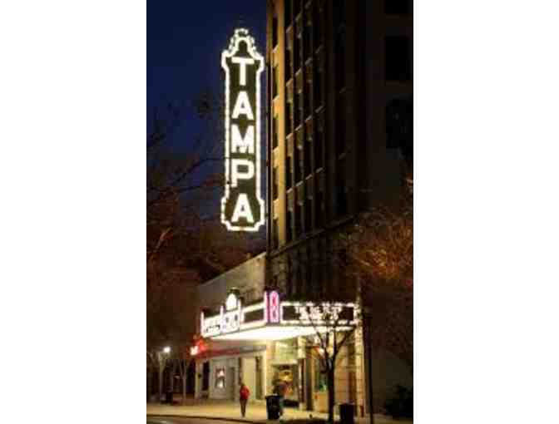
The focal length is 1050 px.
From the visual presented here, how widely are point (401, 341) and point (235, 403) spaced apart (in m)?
17.0

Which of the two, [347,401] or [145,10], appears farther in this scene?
[347,401]

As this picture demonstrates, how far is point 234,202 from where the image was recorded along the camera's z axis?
78.5 feet

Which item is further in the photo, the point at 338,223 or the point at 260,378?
the point at 260,378

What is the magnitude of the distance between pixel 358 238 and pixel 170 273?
12.5m

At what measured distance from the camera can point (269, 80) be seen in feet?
123

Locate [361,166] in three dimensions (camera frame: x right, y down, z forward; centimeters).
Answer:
(217, -120, 2786)

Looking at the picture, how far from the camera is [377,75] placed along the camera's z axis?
2767 centimetres

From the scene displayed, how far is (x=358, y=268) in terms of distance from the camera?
24656mm

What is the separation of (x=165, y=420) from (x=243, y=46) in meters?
9.34

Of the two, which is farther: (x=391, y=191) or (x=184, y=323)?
(x=184, y=323)

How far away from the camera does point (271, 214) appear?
37.2m

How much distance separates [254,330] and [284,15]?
12.5 m

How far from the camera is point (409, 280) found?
20594mm

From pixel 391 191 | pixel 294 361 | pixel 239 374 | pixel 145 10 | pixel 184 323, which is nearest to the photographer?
pixel 145 10

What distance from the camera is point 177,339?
47.3 metres

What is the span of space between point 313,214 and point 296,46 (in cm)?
616

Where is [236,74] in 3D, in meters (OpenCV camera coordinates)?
(-0.99, -3.18, 24.23)

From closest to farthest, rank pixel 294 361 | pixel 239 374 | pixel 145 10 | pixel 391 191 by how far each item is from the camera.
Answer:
1. pixel 145 10
2. pixel 391 191
3. pixel 294 361
4. pixel 239 374

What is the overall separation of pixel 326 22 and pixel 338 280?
8.37m

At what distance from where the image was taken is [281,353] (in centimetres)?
3450

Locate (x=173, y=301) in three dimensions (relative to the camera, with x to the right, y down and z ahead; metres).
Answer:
(-4.73, 3.99, 46.81)

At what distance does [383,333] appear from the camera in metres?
23.7
